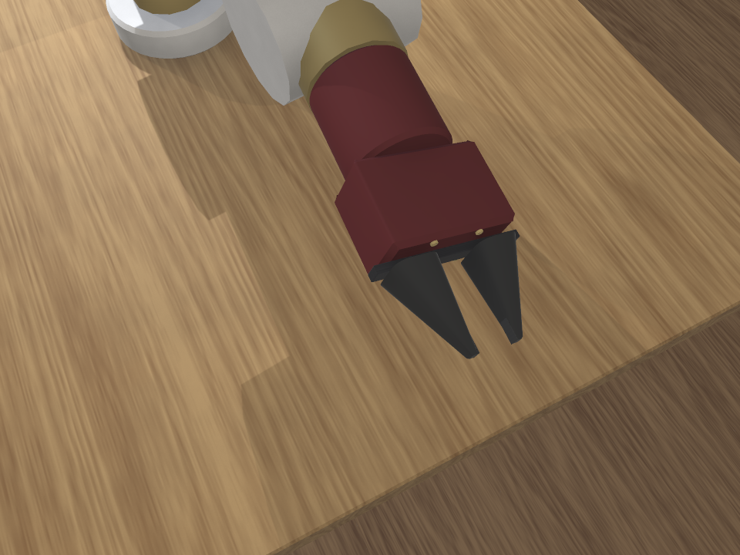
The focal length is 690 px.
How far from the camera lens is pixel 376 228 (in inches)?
15.82

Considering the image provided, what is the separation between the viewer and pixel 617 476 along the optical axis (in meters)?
1.336

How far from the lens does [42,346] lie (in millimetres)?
547

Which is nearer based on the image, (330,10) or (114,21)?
(330,10)

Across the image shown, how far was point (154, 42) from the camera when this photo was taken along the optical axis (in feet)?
2.216

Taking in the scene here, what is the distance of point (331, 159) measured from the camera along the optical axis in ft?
2.066

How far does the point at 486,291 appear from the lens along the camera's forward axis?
424mm

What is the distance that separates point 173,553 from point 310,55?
34.8 centimetres

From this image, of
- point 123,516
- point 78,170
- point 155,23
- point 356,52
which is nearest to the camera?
point 356,52

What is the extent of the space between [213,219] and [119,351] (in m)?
0.139

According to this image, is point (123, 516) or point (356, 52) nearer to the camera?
point (356, 52)

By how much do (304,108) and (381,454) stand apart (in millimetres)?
342

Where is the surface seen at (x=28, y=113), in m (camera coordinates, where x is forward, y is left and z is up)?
(0.667, 0.333, 0.159)

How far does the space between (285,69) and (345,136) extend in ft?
0.221

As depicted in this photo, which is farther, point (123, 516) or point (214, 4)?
point (214, 4)

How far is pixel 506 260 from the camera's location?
0.420 m

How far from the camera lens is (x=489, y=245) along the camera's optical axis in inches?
16.50

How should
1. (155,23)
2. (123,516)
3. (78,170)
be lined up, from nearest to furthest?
(123,516), (78,170), (155,23)

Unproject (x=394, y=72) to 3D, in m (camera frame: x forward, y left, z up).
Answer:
(0.432, -0.015, 0.130)

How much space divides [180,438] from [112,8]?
443 mm

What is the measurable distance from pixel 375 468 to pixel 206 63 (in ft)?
1.442

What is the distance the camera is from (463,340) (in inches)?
15.47

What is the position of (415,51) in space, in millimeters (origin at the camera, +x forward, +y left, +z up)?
(693, -46, 229)
